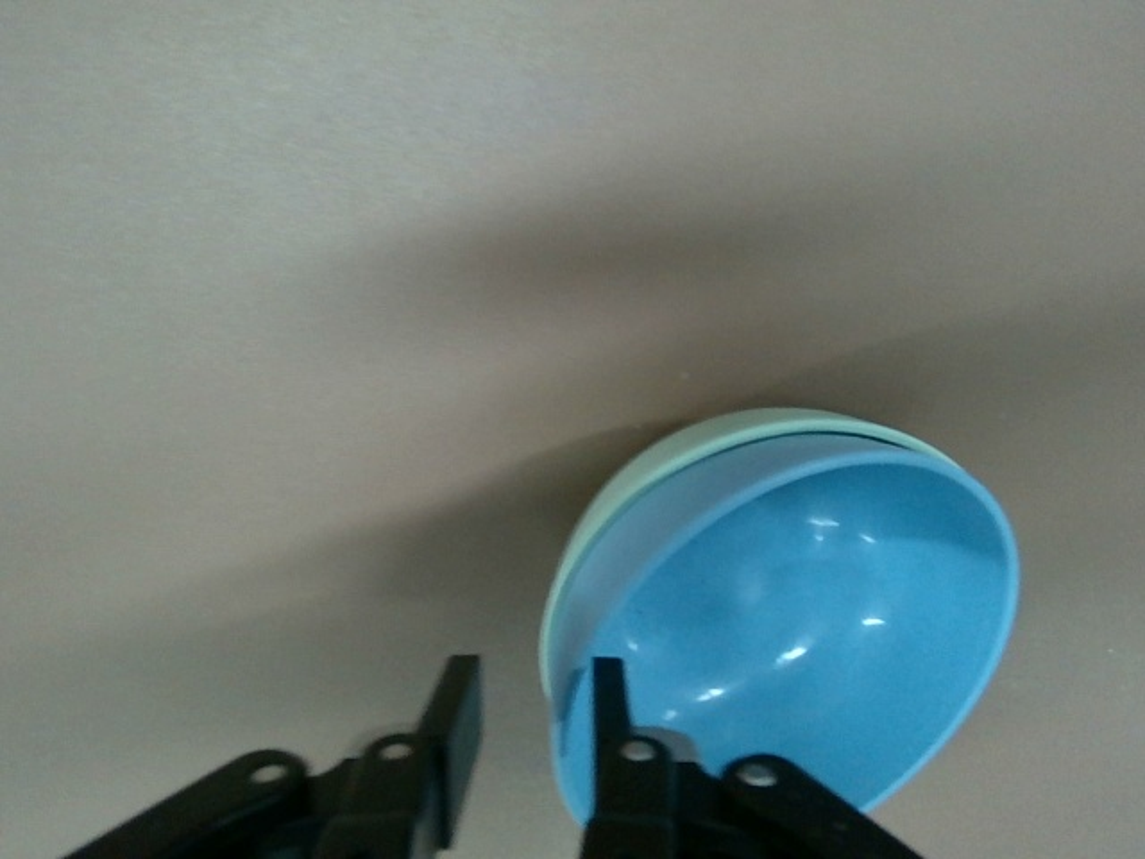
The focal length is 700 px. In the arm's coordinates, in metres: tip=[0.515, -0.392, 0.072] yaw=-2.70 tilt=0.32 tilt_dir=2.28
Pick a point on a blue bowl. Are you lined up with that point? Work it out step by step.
Blue bowl: at (805, 595)
Where the gripper would land: (532, 651)
Error right in the picture ≈ 0.090 m
Error up in the picture ≈ -0.016 m, ignoring height (the point only appears above the landing spot because of the viewpoint)
Picture right, in the arm's axes = (cos(yaw), sin(yaw)) = (cos(-2.70), sin(-2.70)) = (-0.904, -0.427)
Picture up, in the arm's axes = (-sin(yaw), cos(yaw)) = (0.427, -0.904)
Move = error right × picture right + error up × picture up = 0.090 × (-0.904, -0.427) + (-0.016) × (0.427, -0.904) = (-0.088, -0.024) m
Target = tip + move = (0.515, -0.392) + (-0.088, -0.024) = (0.427, -0.416) m
Distance to move = √((-0.088)² + (-0.024)²) = 0.091 m
Lined up (within 0.02 m)? 0.091 ≥ 0.02, so no
